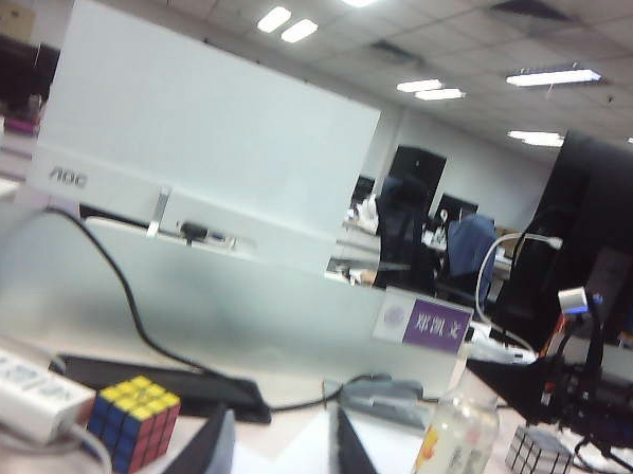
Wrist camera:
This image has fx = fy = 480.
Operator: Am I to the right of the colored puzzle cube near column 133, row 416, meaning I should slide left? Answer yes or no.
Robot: Yes.
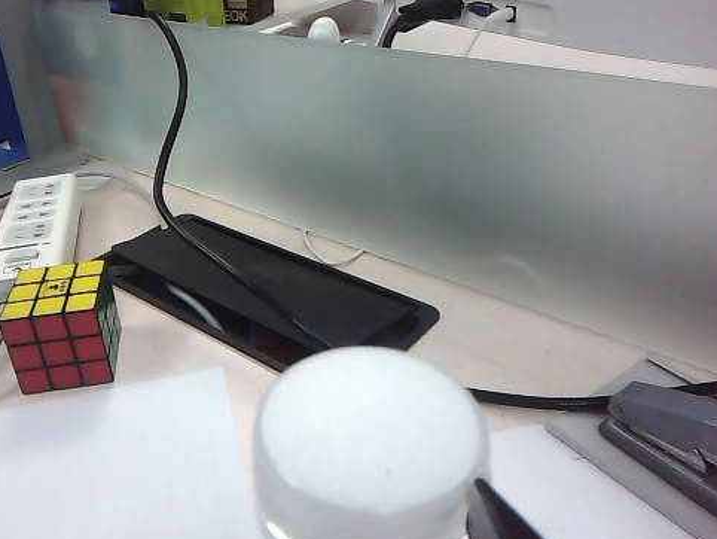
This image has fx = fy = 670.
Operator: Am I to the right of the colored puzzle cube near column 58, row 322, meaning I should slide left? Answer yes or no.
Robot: Yes.
